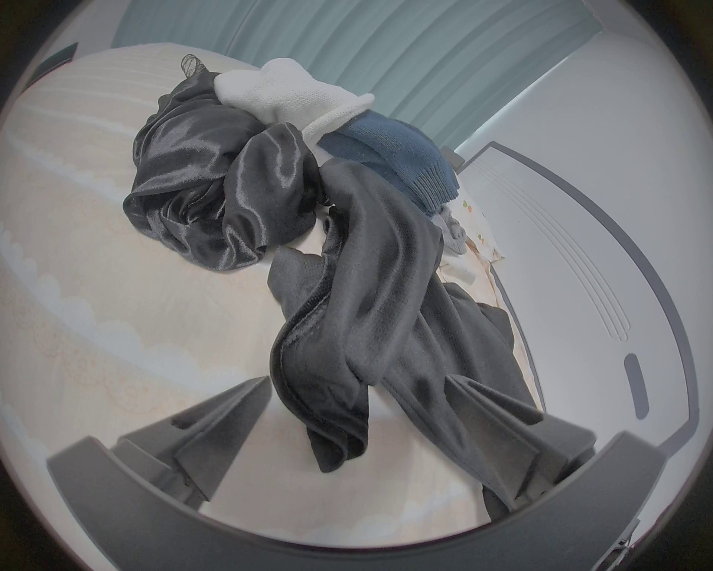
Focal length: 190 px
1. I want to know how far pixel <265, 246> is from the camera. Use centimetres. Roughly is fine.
11 cm
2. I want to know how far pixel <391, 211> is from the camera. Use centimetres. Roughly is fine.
11 cm
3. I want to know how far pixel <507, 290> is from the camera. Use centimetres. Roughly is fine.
52 cm
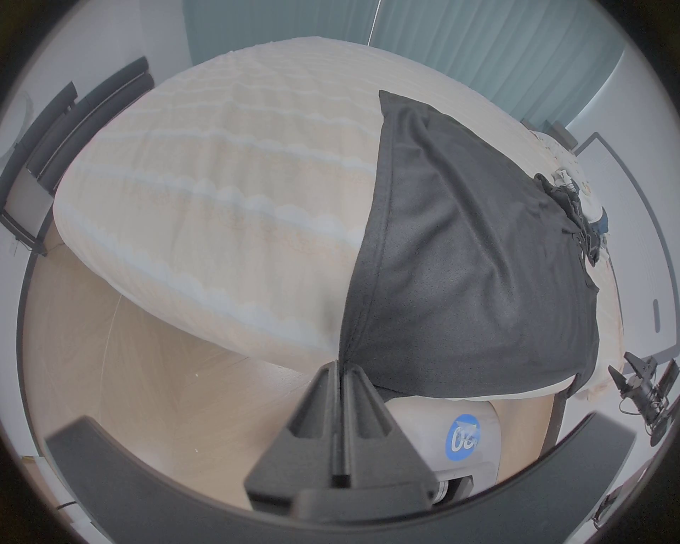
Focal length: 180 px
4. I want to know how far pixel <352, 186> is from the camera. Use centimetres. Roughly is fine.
15 cm
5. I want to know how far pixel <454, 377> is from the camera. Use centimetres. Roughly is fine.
12 cm
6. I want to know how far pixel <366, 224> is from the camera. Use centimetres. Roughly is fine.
14 cm
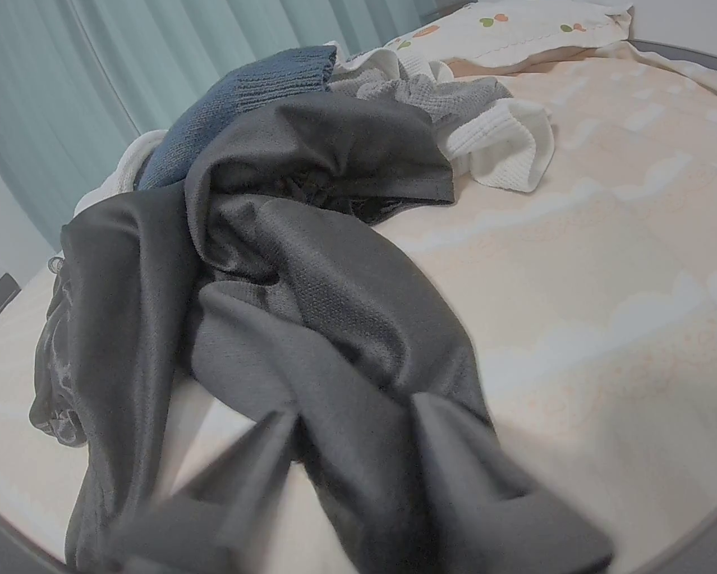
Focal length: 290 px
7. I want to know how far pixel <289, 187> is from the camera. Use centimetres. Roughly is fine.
14 cm
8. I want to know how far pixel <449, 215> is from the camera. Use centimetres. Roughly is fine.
16 cm
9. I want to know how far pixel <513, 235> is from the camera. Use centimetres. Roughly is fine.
13 cm
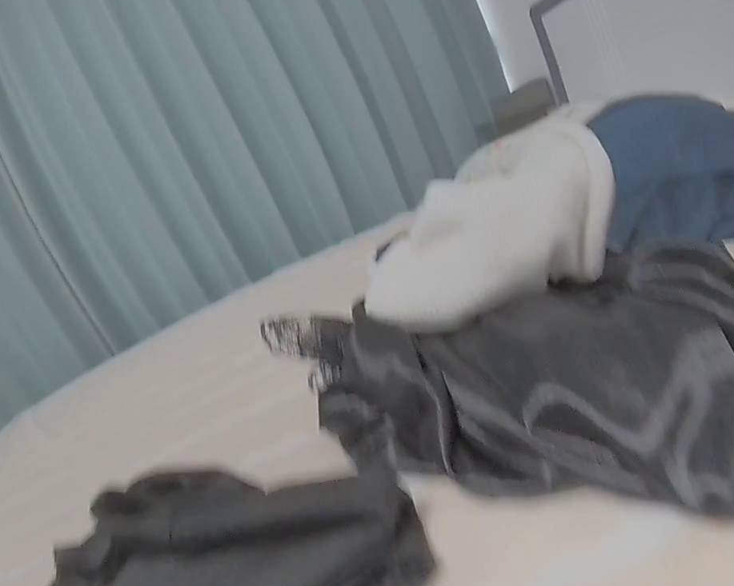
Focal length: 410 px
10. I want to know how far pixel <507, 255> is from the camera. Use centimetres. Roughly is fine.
20 cm
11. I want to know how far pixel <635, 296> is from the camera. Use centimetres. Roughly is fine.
15 cm
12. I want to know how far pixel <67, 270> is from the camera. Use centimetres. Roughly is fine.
134 cm
